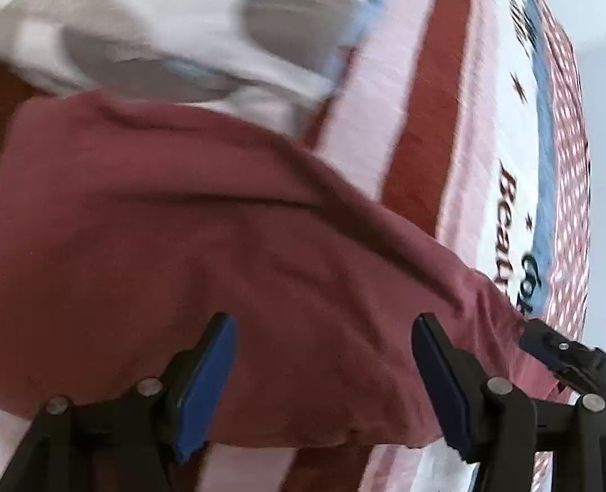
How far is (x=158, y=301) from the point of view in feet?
0.510

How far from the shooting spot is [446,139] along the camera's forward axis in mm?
306

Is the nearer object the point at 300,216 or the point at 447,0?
the point at 300,216

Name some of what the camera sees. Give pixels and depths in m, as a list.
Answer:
- striped bed blanket (416,88): 0.291 m

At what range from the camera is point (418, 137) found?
28.5 cm

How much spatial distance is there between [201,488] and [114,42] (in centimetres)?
26.3

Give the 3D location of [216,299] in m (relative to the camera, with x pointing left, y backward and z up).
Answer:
(0.044, -0.169, -0.027)

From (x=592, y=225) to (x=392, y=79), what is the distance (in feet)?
6.748

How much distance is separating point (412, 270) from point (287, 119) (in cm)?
13.4

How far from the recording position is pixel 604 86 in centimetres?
151.7

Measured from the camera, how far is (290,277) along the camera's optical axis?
0.191m

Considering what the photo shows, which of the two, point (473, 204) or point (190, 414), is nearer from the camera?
point (190, 414)

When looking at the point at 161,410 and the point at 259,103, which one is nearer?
the point at 161,410

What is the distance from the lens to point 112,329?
0.143 meters

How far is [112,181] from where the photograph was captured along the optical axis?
141 millimetres

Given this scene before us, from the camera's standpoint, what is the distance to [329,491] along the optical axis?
0.215 meters

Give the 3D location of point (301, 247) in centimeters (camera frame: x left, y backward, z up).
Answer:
(0.1, -19.4, -0.1)

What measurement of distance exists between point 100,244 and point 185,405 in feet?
0.341
